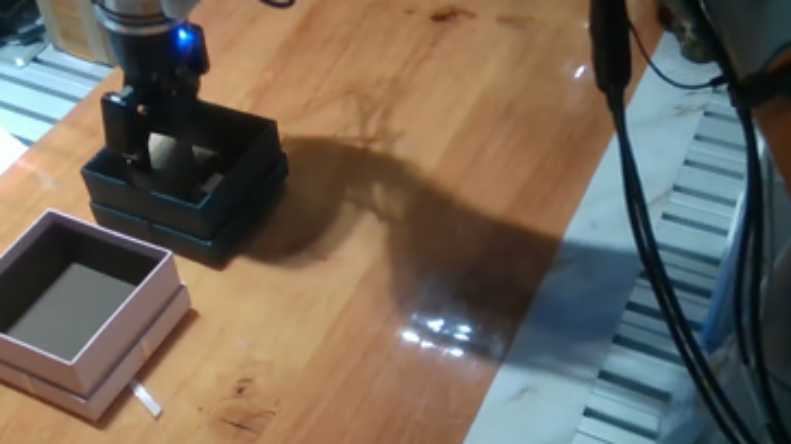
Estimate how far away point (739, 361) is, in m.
0.708
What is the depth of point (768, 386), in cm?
68.5
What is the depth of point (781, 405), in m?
0.681
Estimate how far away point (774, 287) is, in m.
0.691
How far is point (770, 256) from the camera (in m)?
0.706
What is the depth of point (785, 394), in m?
0.675
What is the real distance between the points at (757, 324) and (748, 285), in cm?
3.6
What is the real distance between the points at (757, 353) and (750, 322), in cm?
2.3
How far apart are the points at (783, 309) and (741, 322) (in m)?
0.034
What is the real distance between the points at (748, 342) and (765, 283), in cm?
4.3
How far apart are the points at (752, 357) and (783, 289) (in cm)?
5.1
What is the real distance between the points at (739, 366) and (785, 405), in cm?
4.3
